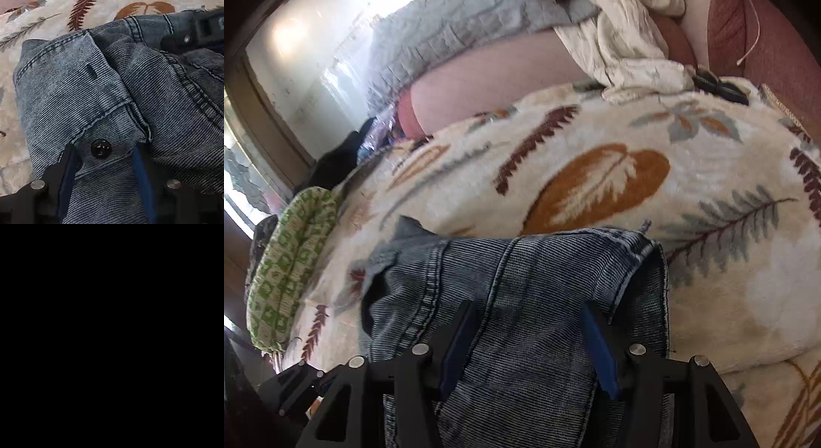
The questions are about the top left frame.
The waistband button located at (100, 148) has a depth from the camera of 110 millimeters.
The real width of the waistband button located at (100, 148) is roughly 13 millimeters.
